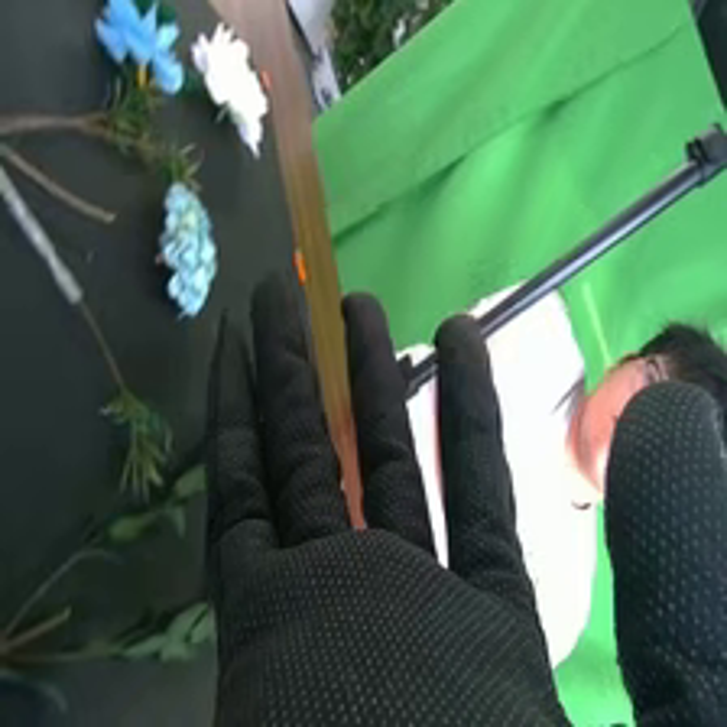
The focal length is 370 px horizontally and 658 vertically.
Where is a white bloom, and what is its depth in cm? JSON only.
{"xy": [222, 60], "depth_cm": 32.0}
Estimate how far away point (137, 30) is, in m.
0.226
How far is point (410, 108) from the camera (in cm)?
145.4
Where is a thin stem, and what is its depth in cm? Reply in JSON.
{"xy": [56, 189], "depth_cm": 17.6}
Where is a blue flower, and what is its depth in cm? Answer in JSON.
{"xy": [186, 245], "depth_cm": 21.2}
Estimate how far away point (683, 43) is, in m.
1.132
